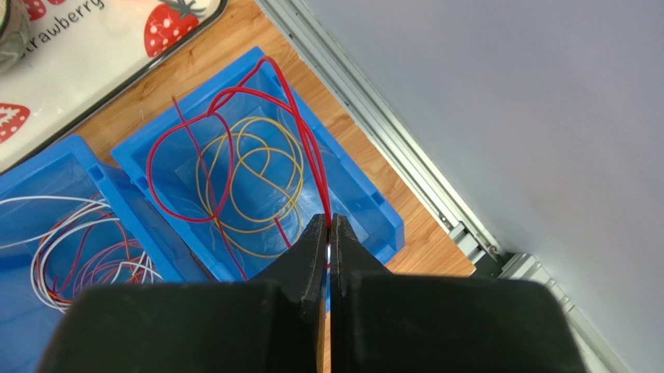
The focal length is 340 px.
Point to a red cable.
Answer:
[325, 207]

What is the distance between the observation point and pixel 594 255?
34.1 centimetres

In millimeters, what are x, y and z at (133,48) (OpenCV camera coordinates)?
(-223, -156, 379)

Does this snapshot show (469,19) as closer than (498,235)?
Yes

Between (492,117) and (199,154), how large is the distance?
1.017ft

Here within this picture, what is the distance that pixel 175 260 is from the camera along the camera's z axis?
278mm

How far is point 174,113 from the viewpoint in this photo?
27.7 cm

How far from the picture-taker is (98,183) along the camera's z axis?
26.2 cm

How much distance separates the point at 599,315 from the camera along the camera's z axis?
0.407 m

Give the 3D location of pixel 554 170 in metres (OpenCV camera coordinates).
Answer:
(0.209, -0.013, 0.305)

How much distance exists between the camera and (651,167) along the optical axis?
0.764 feet

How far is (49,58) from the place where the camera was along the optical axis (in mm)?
364

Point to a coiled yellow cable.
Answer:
[261, 166]

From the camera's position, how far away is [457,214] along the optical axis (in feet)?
1.524

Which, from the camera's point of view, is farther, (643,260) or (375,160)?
(375,160)

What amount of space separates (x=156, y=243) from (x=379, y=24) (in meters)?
0.311

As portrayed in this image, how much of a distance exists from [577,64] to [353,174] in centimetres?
17.9

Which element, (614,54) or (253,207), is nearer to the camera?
(614,54)

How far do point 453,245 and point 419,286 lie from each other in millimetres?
421
